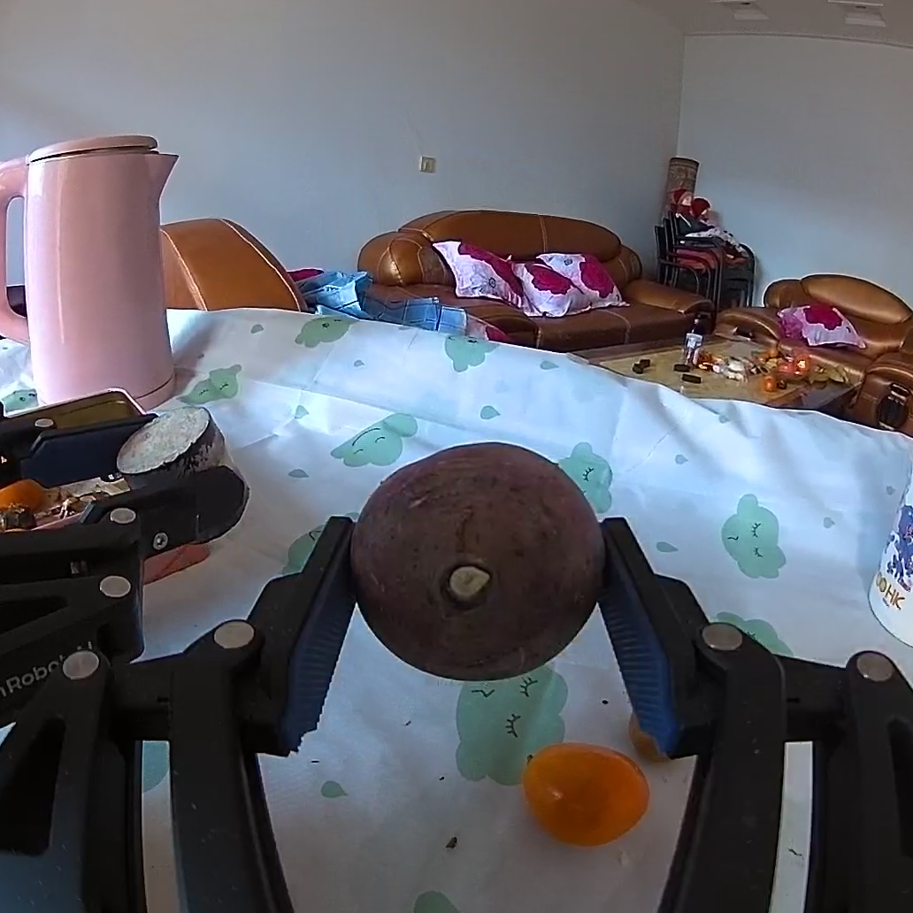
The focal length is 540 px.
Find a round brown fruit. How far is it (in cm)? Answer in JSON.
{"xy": [477, 563], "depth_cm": 8.8}
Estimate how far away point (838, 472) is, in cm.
31.0
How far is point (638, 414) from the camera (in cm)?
36.9
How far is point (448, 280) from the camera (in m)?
2.545
